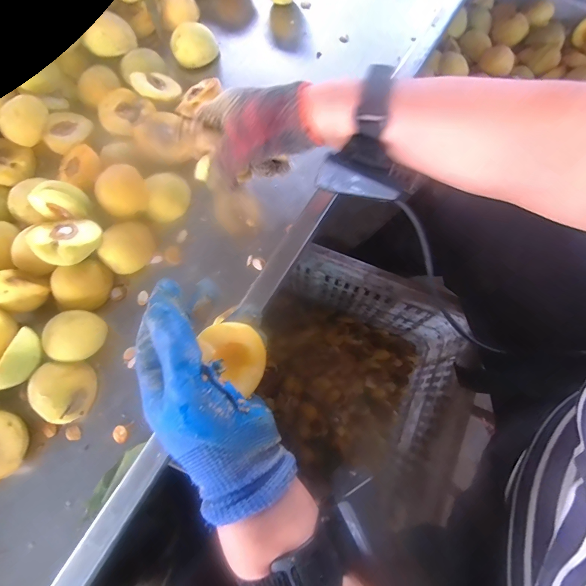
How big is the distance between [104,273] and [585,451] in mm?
448

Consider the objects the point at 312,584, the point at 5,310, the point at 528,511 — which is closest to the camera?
the point at 312,584

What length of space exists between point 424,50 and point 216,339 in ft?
1.320

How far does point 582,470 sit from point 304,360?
0.489m

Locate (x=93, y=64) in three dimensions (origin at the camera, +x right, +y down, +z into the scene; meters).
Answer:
(-0.265, -0.303, 0.449)

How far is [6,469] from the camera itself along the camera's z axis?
31.1 centimetres

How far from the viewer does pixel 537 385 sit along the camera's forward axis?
357 millimetres

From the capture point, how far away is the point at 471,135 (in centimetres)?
24.4

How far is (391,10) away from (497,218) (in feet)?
1.207

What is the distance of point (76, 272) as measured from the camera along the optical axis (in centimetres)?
35.1

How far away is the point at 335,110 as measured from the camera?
0.278 meters

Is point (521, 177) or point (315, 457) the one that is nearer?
point (521, 177)

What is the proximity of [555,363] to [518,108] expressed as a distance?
0.840 feet

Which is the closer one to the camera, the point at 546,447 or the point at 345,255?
the point at 546,447

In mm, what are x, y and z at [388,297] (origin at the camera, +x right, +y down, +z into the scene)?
(155, 8, 547)

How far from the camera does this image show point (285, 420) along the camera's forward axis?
2.024 feet

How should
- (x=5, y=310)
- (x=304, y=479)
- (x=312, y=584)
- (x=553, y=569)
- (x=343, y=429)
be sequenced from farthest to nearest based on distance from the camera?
1. (x=343, y=429)
2. (x=304, y=479)
3. (x=5, y=310)
4. (x=553, y=569)
5. (x=312, y=584)

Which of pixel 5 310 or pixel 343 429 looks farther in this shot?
pixel 343 429

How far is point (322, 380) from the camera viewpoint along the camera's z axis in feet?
2.126

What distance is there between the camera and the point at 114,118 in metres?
0.404

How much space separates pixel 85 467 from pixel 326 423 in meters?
0.415

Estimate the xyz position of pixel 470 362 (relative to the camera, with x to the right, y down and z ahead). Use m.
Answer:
(0.216, 0.085, 0.412)

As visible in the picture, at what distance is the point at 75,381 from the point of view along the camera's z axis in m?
0.334
